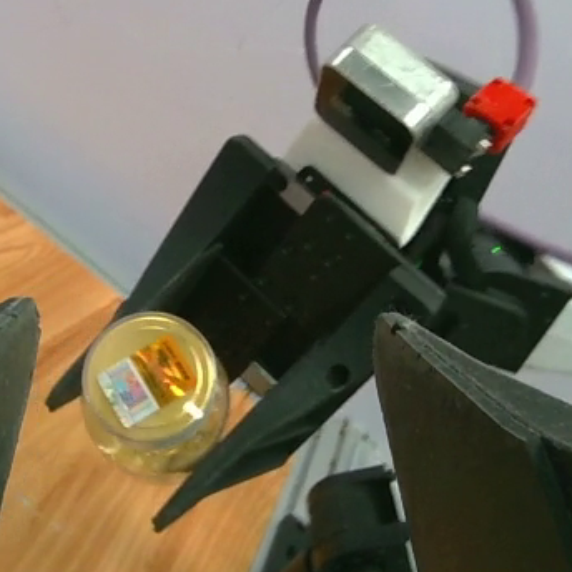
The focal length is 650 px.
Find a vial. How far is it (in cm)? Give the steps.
Pixel: (153, 376)
Opposite edges: (155, 313), (155, 478)
Apparent span = 478 - 313 = 165 px
Actual span: about 5.2 cm
Distance = focal length * actual span / apparent span = 650 * 5.2 / 165 = 20.5 cm
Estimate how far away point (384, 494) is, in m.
0.459
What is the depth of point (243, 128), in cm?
74.2
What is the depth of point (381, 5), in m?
0.656
